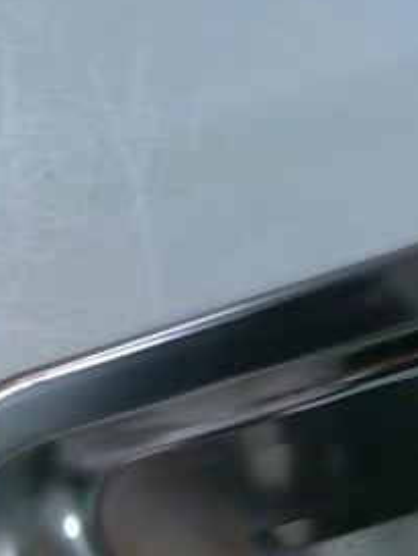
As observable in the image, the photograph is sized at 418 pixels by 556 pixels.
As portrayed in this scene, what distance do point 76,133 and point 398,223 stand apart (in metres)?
0.064

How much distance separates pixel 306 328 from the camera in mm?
127

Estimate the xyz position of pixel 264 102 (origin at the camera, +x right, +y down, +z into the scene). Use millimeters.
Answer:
(10, -33, 153)

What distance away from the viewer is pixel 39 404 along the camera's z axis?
0.134 m

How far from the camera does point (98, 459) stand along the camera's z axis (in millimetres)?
164

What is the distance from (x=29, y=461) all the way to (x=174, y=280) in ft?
0.148

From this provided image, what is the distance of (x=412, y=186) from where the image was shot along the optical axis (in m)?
0.153

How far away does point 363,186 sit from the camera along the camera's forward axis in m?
0.154

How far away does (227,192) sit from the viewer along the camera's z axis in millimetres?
156

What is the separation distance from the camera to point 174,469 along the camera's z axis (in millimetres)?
164

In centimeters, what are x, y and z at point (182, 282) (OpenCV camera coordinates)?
(-0.5, 0.1, 16.0)

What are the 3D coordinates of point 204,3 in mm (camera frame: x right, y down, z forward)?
(-1, -50, 151)

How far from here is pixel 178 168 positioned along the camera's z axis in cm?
15.6

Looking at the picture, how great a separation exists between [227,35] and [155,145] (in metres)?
0.024

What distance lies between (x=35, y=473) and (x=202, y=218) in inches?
2.37

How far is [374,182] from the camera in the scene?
0.153 m

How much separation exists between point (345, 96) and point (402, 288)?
0.146 feet
